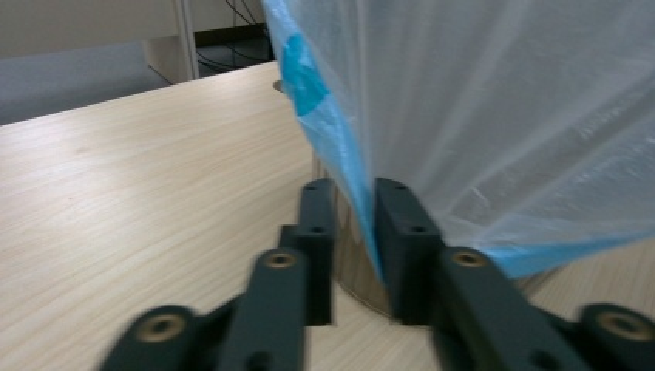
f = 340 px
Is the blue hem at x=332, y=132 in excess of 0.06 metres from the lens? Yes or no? yes
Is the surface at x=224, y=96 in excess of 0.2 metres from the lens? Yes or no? yes
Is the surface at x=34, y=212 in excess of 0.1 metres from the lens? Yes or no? yes
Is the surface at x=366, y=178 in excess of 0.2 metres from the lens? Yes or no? no
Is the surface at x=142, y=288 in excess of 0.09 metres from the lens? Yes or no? yes
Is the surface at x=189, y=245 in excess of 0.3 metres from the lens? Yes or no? no
